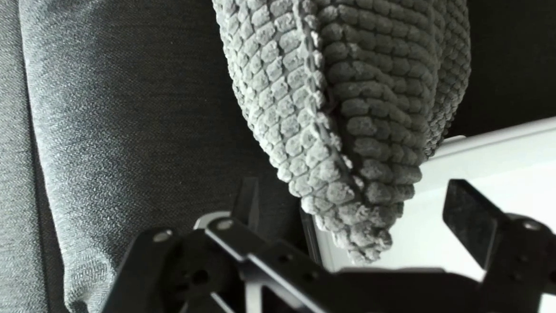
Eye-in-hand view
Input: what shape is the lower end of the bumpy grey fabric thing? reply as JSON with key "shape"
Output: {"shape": "tapered to a blunt point"}
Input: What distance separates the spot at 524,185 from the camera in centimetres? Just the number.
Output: 44.2
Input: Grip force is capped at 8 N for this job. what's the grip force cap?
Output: 8 N
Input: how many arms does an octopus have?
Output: An octopus has eight arms.
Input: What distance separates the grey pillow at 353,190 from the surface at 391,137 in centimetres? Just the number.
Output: 3.5
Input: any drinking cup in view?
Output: no, no cup
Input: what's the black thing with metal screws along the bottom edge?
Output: the gripper
